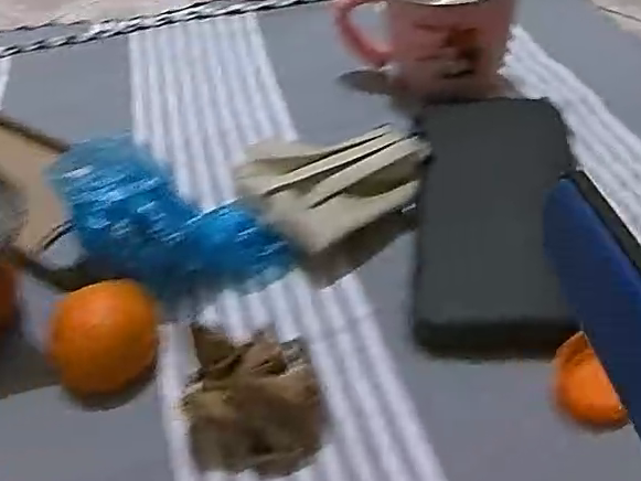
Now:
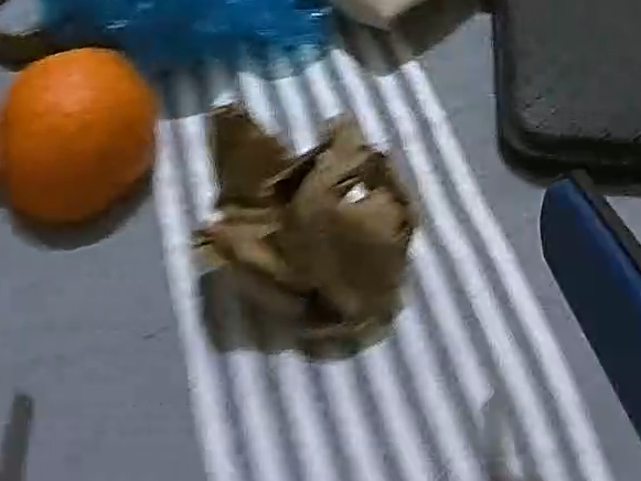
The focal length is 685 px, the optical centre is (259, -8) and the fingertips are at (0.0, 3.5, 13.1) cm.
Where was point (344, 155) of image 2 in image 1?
[264, 348]
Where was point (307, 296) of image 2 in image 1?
[253, 436]
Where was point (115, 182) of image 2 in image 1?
[132, 367]
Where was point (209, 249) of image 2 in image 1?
[189, 407]
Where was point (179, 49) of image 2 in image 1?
[175, 277]
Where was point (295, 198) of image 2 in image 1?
[233, 376]
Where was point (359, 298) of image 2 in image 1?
[288, 437]
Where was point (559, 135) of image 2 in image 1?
[445, 321]
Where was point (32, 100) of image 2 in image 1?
[74, 318]
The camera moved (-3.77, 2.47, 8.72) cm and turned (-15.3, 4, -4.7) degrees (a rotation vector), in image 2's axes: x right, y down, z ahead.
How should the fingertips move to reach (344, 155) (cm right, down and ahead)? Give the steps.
In image 1: (264, 348)
Lens distortion: large, but it mostly cancels out here
Without the rotation = (264, 348) rotated by (15.3, -4, 4.7) degrees = (198, 138)
Shift in x = 198 - 344 = -146 px
Pixels from centre = 198 - 259 = -61 px
Depth = (focal length * move right - pixels from centre * move ahead) / shift = (685 * (-3.77) - (-61) * 8.72) / (-146) = (-2582.45 - (-531.92)) / (-146) = -2050.53 / (-146) = 14.0 cm
Right of the camera = (x - centre x) * depth / focal length = (344 - 259) * 14.0 / 685 = 1.7 cm
Down from the camera = (y - centre y) * depth / focal length = (155 - (-8)) * 14.0 / 685 = 3.3 cm
From the fingertips = (right, down, depth) - fingertips = (1.7, 3.3, 14.0) - (0.0, 3.5, 13.1) = (1.7, -0.2, 0.9) cm
Between the fingers? maybe
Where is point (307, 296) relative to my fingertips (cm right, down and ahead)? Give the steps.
In image 1: (253, 436)
Lens distortion: too large to triangulate
Depth by eye ≈ 14.0 cm
Right of the camera ≈ 1.1 cm
Down from the camera ≈ 6.7 cm
From the fingertips = (right, down, depth) - fingertips = (1.1, 6.7, 14.0) - (0.0, 3.5, 13.1) = (1.1, 3.2, 0.9) cm
Between the fingers? no
